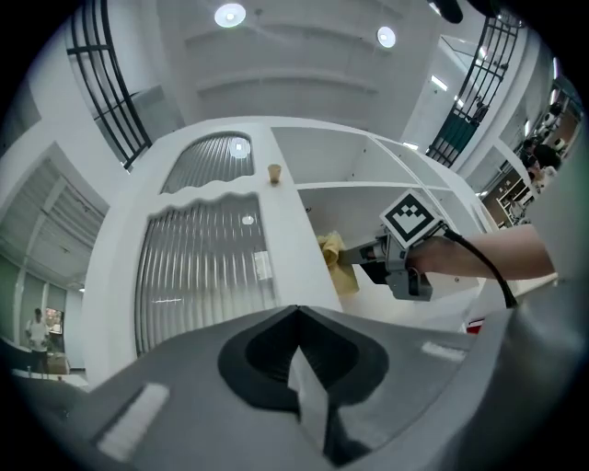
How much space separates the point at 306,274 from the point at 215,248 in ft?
0.353

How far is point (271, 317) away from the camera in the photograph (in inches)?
3.27

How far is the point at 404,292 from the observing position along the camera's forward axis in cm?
17.6

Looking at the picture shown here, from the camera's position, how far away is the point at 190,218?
0.165m

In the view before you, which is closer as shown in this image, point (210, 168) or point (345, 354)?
point (345, 354)

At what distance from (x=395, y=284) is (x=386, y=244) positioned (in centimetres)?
6.9

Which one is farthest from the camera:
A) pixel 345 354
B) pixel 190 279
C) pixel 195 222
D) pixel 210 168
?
pixel 210 168

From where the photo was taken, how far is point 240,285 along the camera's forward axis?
0.132 meters

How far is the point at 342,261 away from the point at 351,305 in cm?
18.5

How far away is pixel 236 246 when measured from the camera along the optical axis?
15.4cm

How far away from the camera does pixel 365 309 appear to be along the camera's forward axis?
36.3cm

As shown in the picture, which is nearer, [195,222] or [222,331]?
[222,331]

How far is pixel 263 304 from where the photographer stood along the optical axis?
0.125 metres

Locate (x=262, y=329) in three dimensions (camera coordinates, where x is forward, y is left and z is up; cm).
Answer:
(6.7, 1.9, -5.1)

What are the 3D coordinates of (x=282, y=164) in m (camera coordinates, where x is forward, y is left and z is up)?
(0.233, 0.024, 0.131)

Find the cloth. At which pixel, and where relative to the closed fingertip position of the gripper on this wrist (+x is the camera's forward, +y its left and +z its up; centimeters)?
(335,260), offset (17.0, -7.3, 0.3)

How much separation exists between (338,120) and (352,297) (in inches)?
141.89

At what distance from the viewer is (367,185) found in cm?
25.8
